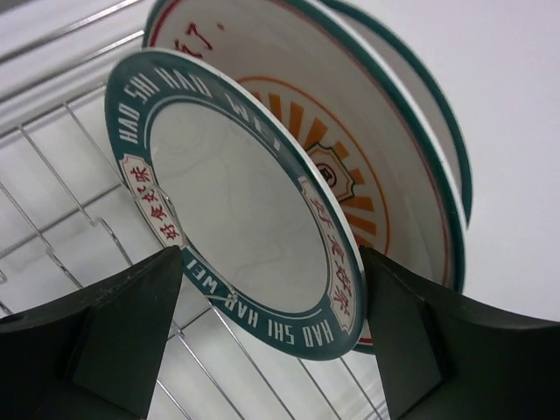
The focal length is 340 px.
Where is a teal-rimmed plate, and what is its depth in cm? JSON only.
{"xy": [236, 201], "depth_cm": 17.8}
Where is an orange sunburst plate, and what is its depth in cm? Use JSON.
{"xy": [354, 174], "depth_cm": 14.6}
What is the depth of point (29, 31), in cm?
22.9
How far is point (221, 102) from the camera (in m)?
0.133
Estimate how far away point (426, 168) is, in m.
0.104
